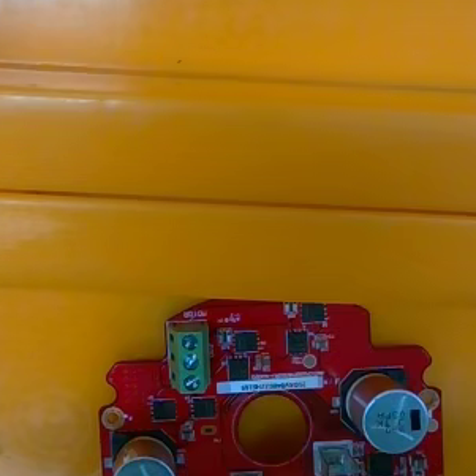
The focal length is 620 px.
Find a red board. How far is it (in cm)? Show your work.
Position in the image: (198, 449)
Endpoints: (101, 469), (444, 449)
Span in the image = √((444 − 101)² + (469 − 449)²) = 344 px
Real span ≈ 9.2 cm
Depth = focal length × real span / span in the image = 620 × 9.2 / 344 = 16.6 cm
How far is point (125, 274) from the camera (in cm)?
9.8
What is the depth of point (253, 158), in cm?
9.4
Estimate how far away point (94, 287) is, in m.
0.10
